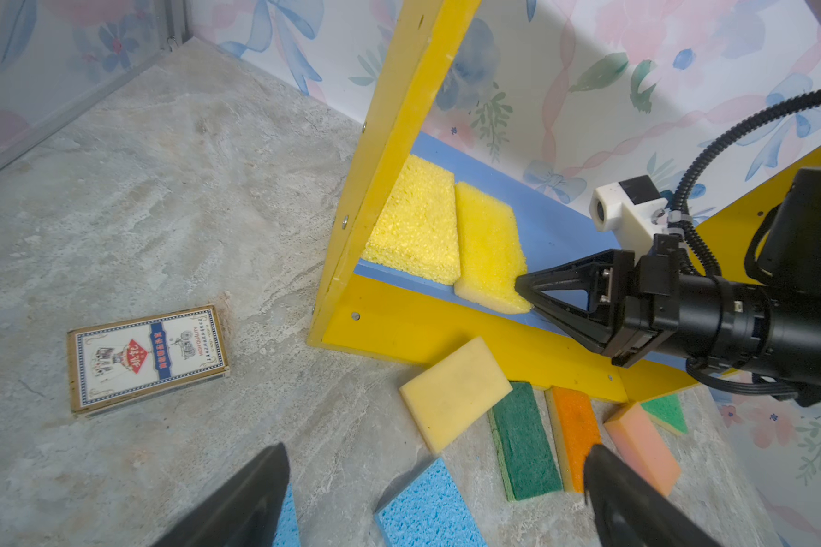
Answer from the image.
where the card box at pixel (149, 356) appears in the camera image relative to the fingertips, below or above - Above.
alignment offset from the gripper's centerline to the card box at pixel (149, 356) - Left by 21.6cm, then down by 6.4cm.
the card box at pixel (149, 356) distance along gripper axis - 13.0cm.
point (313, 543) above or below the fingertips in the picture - Below.
